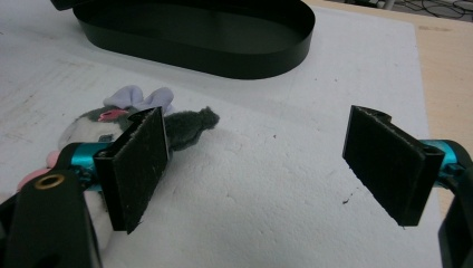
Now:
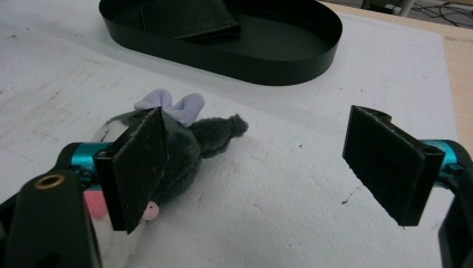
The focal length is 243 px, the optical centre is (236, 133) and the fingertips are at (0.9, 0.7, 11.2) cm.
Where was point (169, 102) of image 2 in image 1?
[139, 97]
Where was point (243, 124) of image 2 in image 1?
[214, 116]
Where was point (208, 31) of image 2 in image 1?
[183, 29]
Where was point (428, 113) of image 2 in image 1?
[400, 99]
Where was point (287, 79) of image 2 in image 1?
[262, 72]
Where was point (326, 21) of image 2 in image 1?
[300, 14]
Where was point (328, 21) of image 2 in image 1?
[302, 14]
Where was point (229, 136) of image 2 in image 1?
[199, 129]
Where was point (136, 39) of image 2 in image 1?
[111, 39]
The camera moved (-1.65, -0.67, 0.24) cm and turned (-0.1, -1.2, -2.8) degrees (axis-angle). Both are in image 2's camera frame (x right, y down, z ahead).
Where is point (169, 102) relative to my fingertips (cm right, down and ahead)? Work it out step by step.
Match in image 1: (139, 97)
Lens distortion: small
With the camera's turn undone = (139, 97) rotated by (0.1, 1.2, 2.8) degrees = (147, 92)
Shift in x = 147 − 169 = -22 px
Pixels from centre = 147 − 236 = -89 px
Depth = (focal length × move right − pixels from centre × move ahead) ÷ shift = (243 × (-1.65) − (-89) × 0.24) ÷ (-22) = (-400.95 − (-21.36)) ÷ (-22) = -379.59 ÷ (-22) = 17.3 cm
Right of the camera = (x − centre x) × depth ÷ focal length = (169 − 236) × 17.3 ÷ 243 = -4.8 cm
Down from the camera = (y − centre y) × depth ÷ focal length = (102 − 133) × 17.3 ÷ 243 = -2.2 cm
Offset = (right, down, depth) − fingertips = (-4.8, -2.2, 17.3) − (0.9, 0.7, 11.2) = (-5.7, -2.9, 6.1) cm
Is that point where the fingertips would close? no
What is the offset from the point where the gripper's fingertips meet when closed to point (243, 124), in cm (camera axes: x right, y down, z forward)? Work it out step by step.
Match in image 1: (214, 116)
Lens distortion: small
With the camera's turn undone = (214, 116) rotated by (0.1, 1.2, 2.8) degrees = (220, 115)
Shift in x = 220 − 243 = -23 px
Pixels from centre = 220 − 236 = -16 px
Depth = (focal length × move right − pixels from centre × move ahead) ÷ shift = (243 × (-1.65) − (-16) × 0.24) ÷ (-23) = (-400.95 − (-3.84)) ÷ (-23) = -397.11 ÷ (-23) = 17.3 cm
Right of the camera = (x − centre x) × depth ÷ focal length = (243 − 236) × 17.3 ÷ 243 = 0.5 cm
Down from the camera = (y − centre y) × depth ÷ focal length = (124 − 133) × 17.3 ÷ 243 = -0.6 cm
Offset = (right, down, depth) − fingertips = (0.5, -0.6, 17.3) − (0.9, 0.7, 11.2) = (-0.4, -1.3, 6.1) cm
Is that point where the fingertips would close? no
